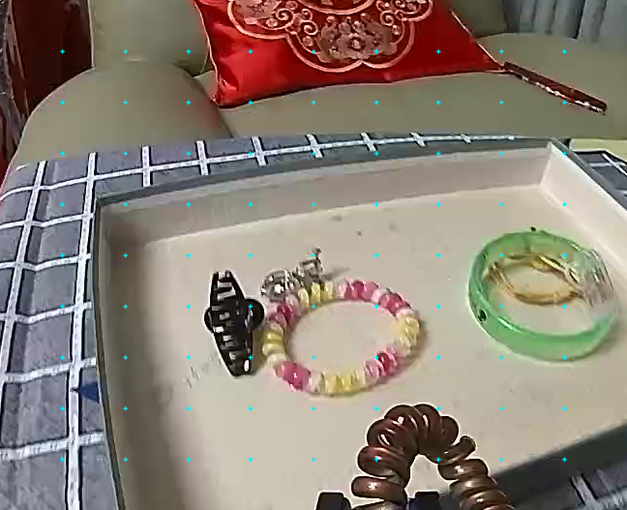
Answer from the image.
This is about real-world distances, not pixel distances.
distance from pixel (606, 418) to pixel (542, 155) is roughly 0.204 m
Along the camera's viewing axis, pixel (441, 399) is 0.240 m out.
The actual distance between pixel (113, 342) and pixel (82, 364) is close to 0.027 m.
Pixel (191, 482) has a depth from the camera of 0.209 m.
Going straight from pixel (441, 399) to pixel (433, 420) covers 0.119 m.
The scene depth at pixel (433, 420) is 0.126 m.
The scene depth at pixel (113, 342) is 0.248 m.
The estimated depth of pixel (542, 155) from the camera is 0.378 m.
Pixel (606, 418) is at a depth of 0.232 m.
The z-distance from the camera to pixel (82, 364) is 0.260 m.
